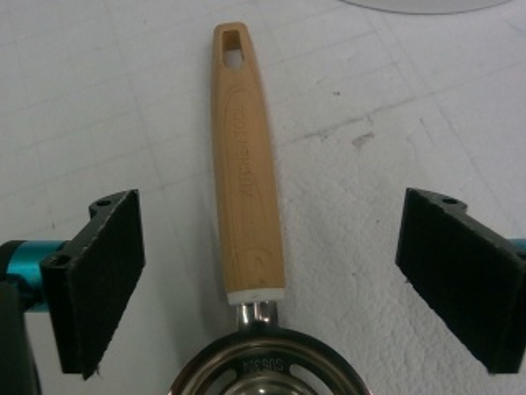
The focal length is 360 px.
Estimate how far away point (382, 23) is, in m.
0.17
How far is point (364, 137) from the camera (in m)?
0.15
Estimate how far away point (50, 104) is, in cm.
16.3
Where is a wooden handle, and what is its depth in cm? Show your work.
Pixel: (244, 165)
Edges: (215, 165), (272, 160)
Span in the image = √((272 − 215)² + (165 − 160)²) = 57 px
Real span ≈ 2.2 cm
Depth = focal length × real span / span in the image = 360 × 2.2 / 57 = 13.9 cm
